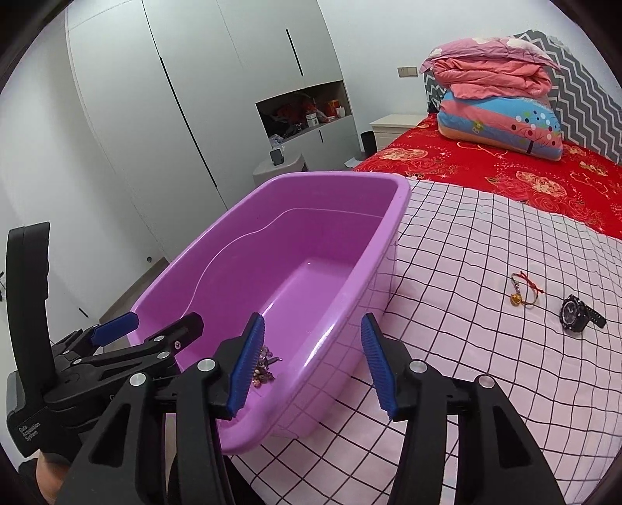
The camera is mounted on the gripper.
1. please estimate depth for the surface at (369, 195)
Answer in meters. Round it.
About 0.33 m.
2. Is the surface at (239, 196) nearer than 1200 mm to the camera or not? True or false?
false
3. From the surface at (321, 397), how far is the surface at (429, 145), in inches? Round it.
It's about 42 in.
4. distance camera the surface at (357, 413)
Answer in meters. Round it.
0.26 m.
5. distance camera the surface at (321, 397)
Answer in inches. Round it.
Roughly 9 in.
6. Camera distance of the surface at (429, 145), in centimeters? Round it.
About 87 cm.
